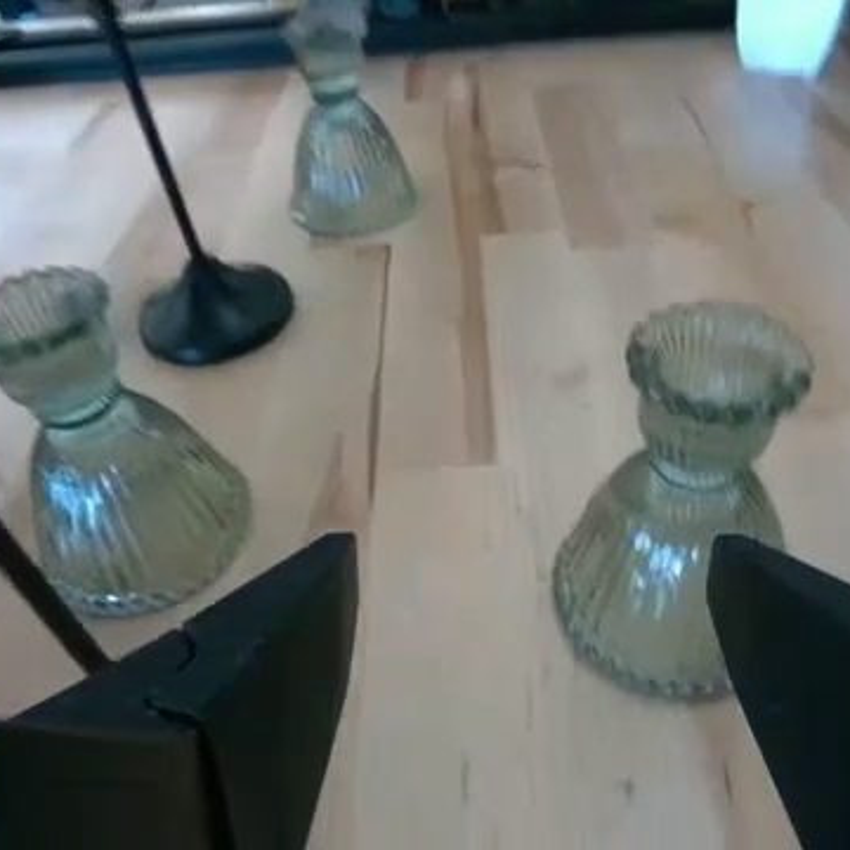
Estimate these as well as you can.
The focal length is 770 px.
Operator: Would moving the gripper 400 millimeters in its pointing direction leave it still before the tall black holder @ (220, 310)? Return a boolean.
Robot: False
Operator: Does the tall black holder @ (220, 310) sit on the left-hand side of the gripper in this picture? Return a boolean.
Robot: True
